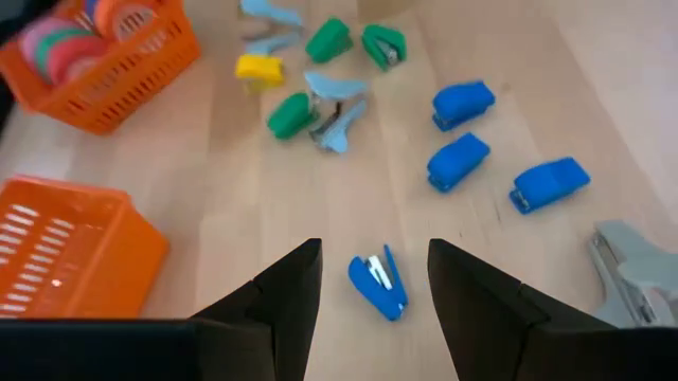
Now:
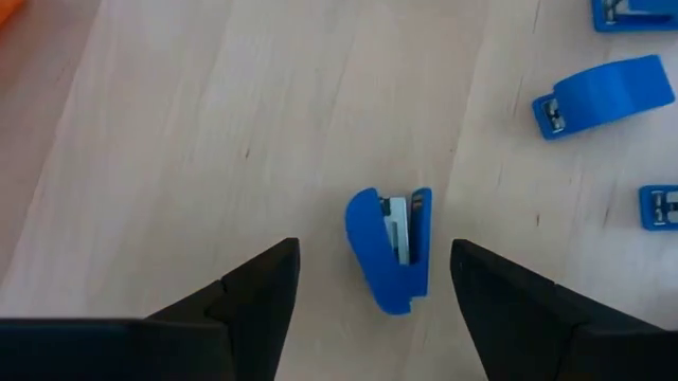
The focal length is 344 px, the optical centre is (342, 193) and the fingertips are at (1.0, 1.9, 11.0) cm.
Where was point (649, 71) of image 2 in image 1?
[470, 141]
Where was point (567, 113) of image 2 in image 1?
[441, 177]
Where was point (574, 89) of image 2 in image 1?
[439, 164]
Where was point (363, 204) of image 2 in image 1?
[355, 264]
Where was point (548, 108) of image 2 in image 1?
[433, 179]
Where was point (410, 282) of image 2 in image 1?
[396, 298]
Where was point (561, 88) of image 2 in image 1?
[431, 167]
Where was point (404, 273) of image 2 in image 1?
[391, 294]
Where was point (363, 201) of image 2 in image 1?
[354, 263]
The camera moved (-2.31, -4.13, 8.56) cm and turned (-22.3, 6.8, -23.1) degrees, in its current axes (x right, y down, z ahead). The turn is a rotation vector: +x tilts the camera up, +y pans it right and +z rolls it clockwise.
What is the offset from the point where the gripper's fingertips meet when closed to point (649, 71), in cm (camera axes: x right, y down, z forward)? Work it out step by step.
Same point in image 1: (470, 141)
Lens distortion: small
With the camera's turn undone = (470, 141) rotated by (22.3, -6.8, 23.1) degrees = (476, 51)
Shift in x = 476 - 649 = -173 px
Pixels from centre = 476 - 342 = 134 px
Depth = (focal length · move right - pixels from centre · move ahead) / shift = (344 · (-2.31) - 134 · 8.56) / (-173) = (-794.64 - 1147.04) / (-173) = -1941.68 / (-173) = 11.2 cm
Right of the camera ≈ 10.2 cm
Down from the camera ≈ -4.0 cm
Offset = (right, down, depth) - fingertips = (10.2, -4.0, 11.2) - (1.0, 1.9, 11.0) = (9.2, -5.9, 0.2) cm
Would closing now pinch that exact spot? no
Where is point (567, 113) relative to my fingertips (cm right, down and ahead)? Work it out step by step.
Same point in image 1: (441, 177)
Lens distortion: small
With the camera's turn undone = (441, 177) rotated by (22.3, -6.8, 23.1) degrees = (430, 75)
Shift in x = 430 - 567 = -137 px
Pixels from centre = 430 - 342 = 88 px
Depth = (focal length · move right - pixels from centre · move ahead) / shift = (344 · (-2.31) - 88 · 8.56) / (-137) = (-794.64 - 753.28) / (-137) = -1547.92 / (-137) = 11.3 cm
Right of the camera = (x - centre x) · depth / focal length = (567 - 342) · 11.3 / 344 = 7.4 cm
Down from the camera = (y - centre y) · depth / focal length = (113 - 193) · 11.3 / 344 = -2.6 cm
Offset = (right, down, depth) - fingertips = (7.4, -2.6, 11.3) - (1.0, 1.9, 11.0) = (6.4, -4.5, 0.3) cm
Would closing now pinch that exact spot? no
